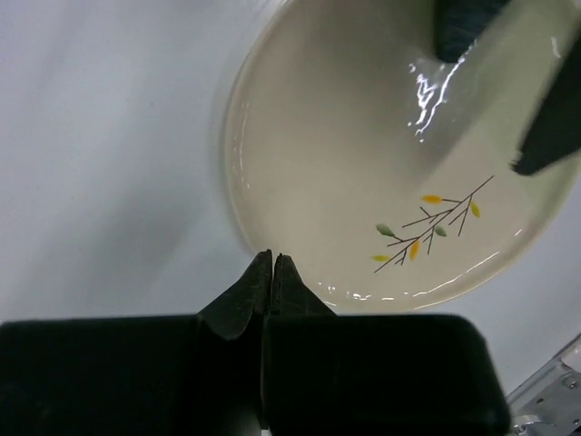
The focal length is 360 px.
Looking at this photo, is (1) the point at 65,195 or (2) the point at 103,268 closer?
(1) the point at 65,195

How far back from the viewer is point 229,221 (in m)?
0.208

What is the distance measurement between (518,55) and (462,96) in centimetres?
3.6

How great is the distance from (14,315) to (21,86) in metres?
0.138

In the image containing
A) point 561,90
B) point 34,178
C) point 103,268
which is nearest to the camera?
point 561,90

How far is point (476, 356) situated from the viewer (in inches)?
1.30

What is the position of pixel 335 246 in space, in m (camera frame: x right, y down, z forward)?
(0.026, 0.018, 0.226)

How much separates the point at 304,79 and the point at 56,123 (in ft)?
0.413

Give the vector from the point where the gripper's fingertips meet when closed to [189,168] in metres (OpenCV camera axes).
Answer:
(-0.050, -0.046, 0.043)

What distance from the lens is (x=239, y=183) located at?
0.654 ft

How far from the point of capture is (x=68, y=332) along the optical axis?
0.034 m

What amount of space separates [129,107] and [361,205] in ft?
0.453

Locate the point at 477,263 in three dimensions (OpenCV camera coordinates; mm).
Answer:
(129, 32, 249)

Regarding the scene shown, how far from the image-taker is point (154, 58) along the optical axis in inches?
6.64

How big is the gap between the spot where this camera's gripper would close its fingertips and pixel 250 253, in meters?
0.072

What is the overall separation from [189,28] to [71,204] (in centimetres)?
11.2

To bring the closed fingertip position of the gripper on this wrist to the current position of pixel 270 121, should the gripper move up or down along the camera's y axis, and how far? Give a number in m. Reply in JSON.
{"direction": "up", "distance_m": 0.070}

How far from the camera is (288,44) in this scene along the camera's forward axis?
0.571 ft

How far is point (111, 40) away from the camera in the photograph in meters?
0.164

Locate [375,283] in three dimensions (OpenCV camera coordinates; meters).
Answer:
(0.056, 0.045, 0.243)

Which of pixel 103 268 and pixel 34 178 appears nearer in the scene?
pixel 34 178

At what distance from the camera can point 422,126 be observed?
20.2cm

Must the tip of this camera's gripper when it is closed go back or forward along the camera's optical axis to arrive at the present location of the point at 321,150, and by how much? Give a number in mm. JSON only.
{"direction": "forward", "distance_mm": 48}

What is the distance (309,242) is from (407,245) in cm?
6.6

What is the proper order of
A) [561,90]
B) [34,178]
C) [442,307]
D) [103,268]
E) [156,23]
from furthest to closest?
[442,307]
[103,268]
[34,178]
[156,23]
[561,90]

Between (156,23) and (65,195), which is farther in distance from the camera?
(65,195)

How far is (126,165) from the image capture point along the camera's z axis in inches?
7.38
